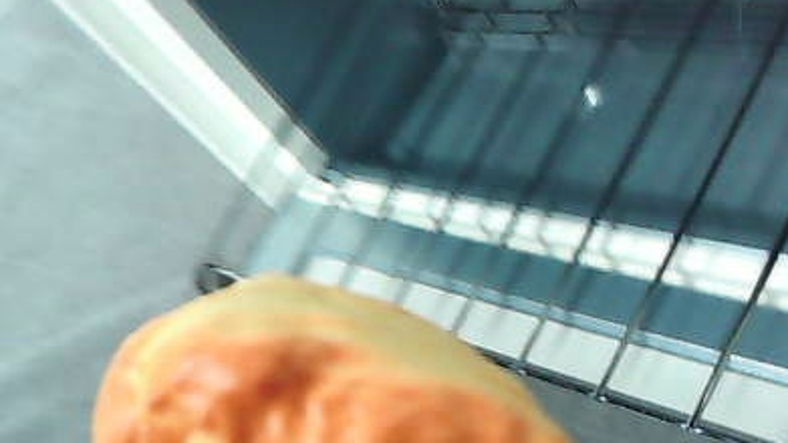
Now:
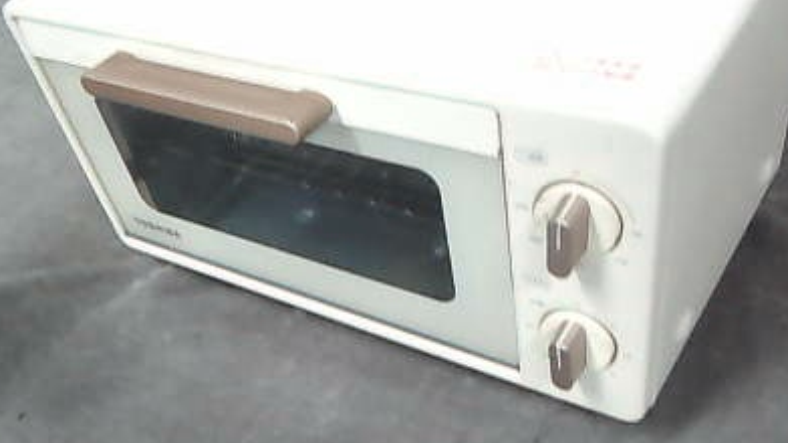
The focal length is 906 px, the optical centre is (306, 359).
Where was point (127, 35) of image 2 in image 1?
out of view
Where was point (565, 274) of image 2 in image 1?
out of view
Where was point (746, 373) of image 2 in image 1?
out of view
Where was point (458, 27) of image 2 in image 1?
out of view
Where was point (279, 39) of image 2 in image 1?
out of view
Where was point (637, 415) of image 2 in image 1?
out of view
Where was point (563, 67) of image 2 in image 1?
out of view
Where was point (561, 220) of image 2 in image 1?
out of view
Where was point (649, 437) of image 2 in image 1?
out of view
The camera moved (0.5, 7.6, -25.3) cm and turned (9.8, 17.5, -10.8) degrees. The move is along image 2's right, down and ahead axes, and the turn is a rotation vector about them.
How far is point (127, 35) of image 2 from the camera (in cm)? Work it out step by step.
In image 1: out of view, so can't triangulate
Depth ≈ 45.9 cm
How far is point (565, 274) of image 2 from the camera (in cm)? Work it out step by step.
In image 1: out of view, so can't triangulate
Depth ≈ 37.6 cm
